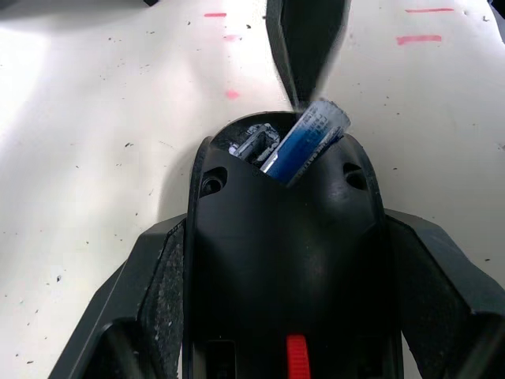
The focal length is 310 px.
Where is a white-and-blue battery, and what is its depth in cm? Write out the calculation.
Pixel: (321, 125)
Endpoints: (279, 180), (337, 106)
Size in pixels = sqrt((337 - 279)^2 + (180 - 106)^2) = 94 px
Actual size ≈ 2.8 cm
Distance from the camera = focal length * actual size / size in pixels = 310 * 2.8 / 94 = 9.2 cm
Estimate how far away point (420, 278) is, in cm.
6.8
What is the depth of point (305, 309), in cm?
7.6
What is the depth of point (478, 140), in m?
0.129
